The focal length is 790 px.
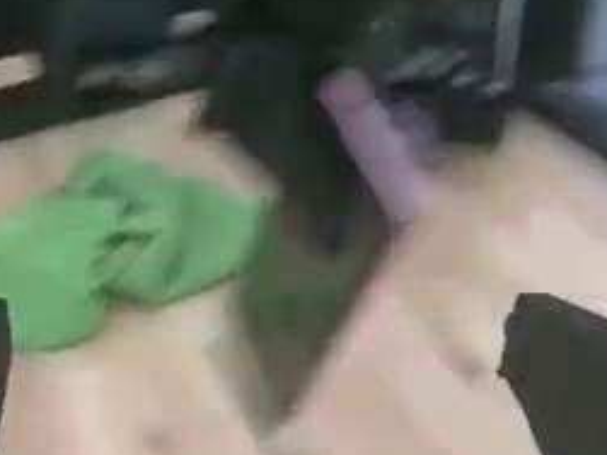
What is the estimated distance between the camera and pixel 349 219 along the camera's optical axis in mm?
303

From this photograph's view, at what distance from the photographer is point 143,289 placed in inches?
20.88

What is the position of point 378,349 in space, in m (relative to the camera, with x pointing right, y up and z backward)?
(0.045, -0.077, -0.511)

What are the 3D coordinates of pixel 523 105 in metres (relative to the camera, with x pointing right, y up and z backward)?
(0.195, 0.112, -0.743)

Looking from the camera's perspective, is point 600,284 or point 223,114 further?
point 600,284

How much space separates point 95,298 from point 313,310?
0.768 feet

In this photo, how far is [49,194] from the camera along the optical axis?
629 mm

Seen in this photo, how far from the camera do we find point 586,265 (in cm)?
57.4

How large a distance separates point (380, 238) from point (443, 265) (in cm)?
28.1

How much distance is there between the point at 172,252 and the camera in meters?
0.546

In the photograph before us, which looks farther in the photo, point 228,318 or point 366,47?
point 228,318

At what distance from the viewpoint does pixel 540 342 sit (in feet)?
0.345

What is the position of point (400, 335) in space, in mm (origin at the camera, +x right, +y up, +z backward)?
(59, -68, -520)

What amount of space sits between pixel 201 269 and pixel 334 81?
0.277 meters

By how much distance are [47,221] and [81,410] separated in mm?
170

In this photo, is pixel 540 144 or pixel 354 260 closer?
pixel 354 260

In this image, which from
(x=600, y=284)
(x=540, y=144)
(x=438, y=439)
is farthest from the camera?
(x=540, y=144)

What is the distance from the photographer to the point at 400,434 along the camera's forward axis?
1.504ft

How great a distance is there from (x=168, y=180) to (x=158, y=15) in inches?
13.43

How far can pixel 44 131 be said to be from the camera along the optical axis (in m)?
0.740

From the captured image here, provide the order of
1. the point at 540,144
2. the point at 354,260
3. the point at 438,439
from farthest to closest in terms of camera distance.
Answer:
the point at 540,144 > the point at 438,439 > the point at 354,260

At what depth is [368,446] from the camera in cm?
45.2
